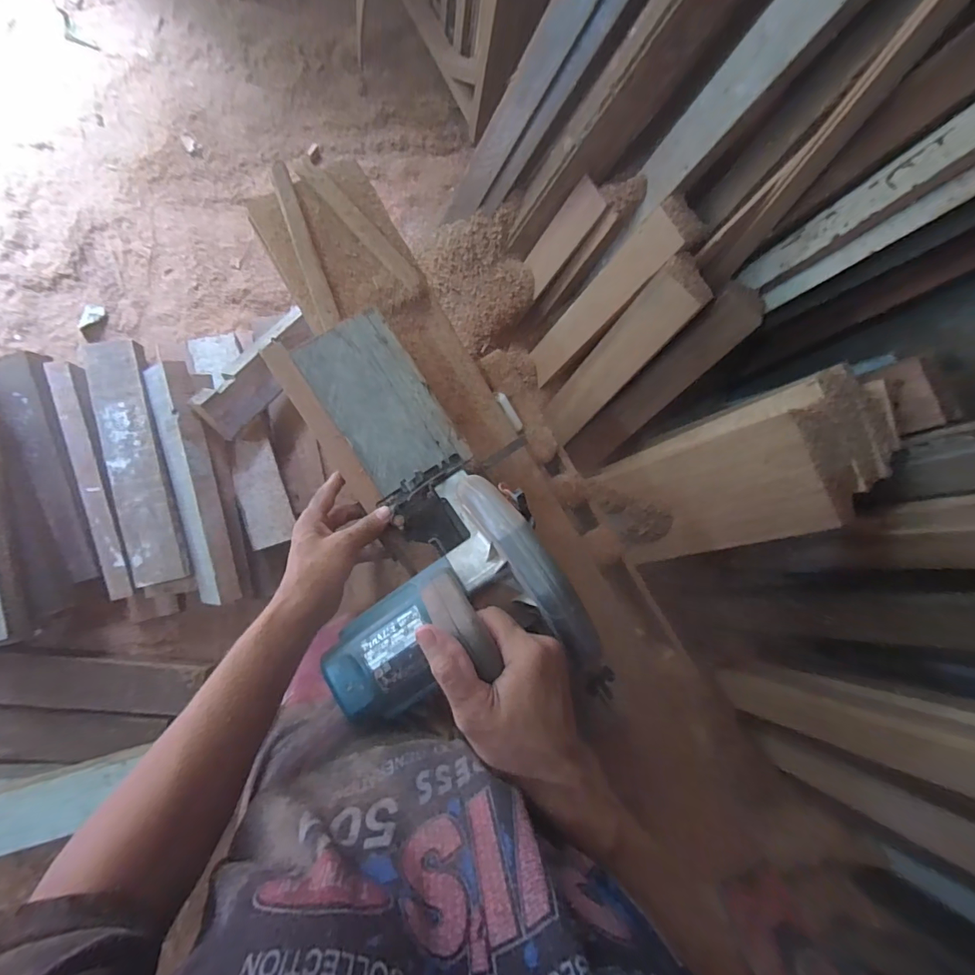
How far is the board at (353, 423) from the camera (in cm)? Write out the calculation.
Edge pixels: (270, 344), (374, 508)
Actual size ~ 21.8 cm
Size in pixels = sqrt((374 - 270)**2 + (508 - 344)**2) = 194 px
Focal length ~ 450 px
Distance from the camera = focal length * actual size / size in pixels = 450 * 21.8 / 194 = 50.6 cm
